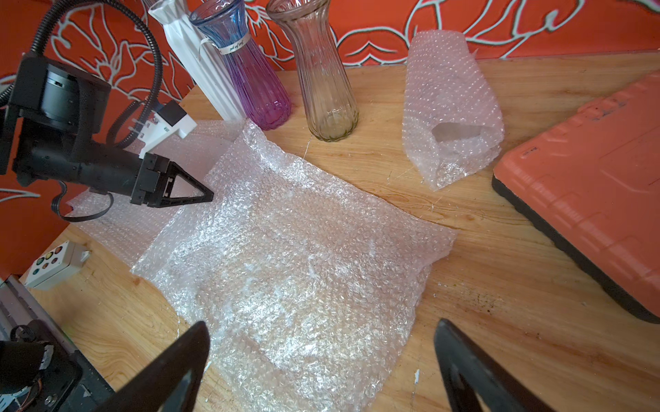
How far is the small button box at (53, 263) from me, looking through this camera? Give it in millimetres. Close to 455 millimetres.
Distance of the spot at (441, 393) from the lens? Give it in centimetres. About 23.0 centimetres from the camera.
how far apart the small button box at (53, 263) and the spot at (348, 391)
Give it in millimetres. Roughly 599 millimetres in a straight line.
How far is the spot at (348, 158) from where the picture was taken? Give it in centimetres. Maybe 42.5 centimetres.
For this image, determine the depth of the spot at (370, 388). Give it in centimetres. It's 24.4 centimetres away.
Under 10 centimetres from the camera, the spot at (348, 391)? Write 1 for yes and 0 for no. 0
